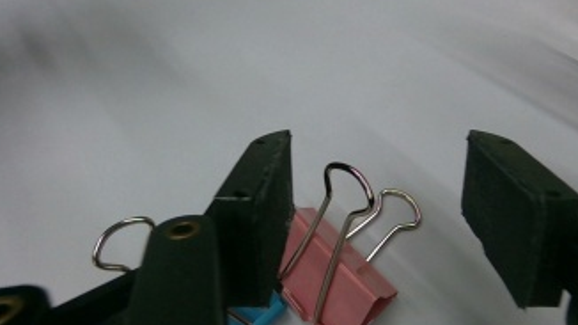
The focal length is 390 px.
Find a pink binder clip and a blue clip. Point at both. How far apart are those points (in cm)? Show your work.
Pink binder clip: at (337, 292), depth ≈ 11.0 cm
Blue clip: at (249, 318), depth ≈ 12.0 cm
Gap across the image ≈ 3.1 cm
Depth gap = 12.0 - 11.0 = 1.0 cm
Straight-line distance = √(gap across the image² + depth gap²) = √(3.1² + 1.0²) = 3.3 cm
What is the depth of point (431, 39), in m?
0.183
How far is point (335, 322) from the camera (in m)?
0.110
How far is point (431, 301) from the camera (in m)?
0.122
